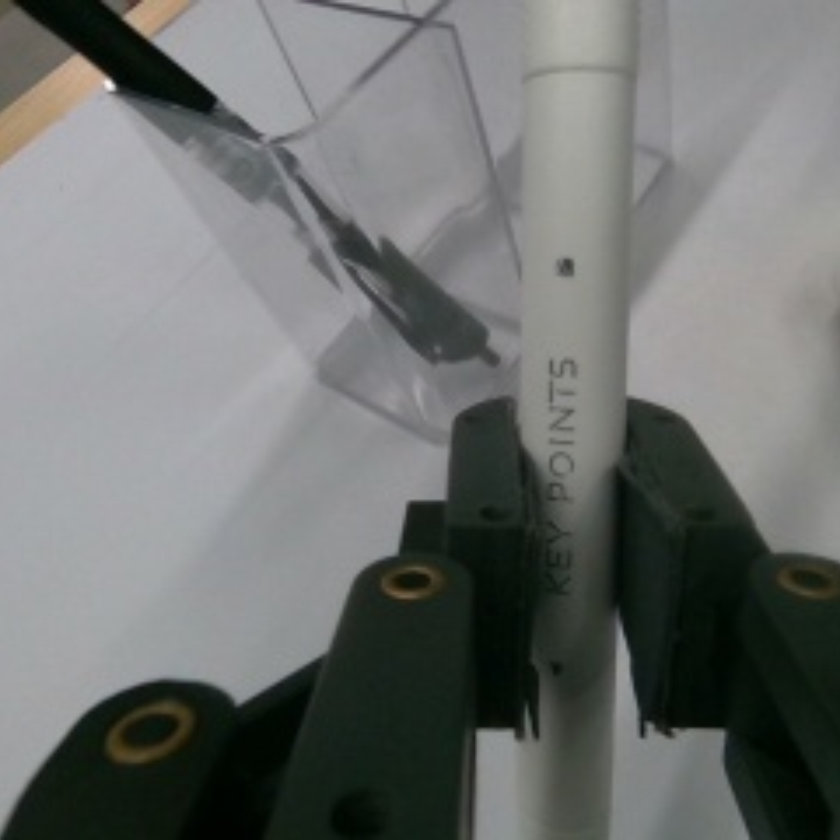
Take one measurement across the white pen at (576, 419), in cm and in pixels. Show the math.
Real size ≈ 1.3 cm
Edge pixels: (517, 418), (626, 421)
Apparent size = √((626 - 517)² + (421 - 418)²) = 109 px
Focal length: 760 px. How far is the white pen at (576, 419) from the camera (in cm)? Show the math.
Depth = focal length · real size / apparent size = 760 · 1.3 / 109 = 9.1 cm
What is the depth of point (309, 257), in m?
0.157
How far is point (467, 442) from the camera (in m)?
0.091
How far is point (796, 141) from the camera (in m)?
0.241
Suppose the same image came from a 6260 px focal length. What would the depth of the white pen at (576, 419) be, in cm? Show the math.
Depth = focal length · real size / apparent size = 6260 · 1.3 / 109 = 74.7 cm
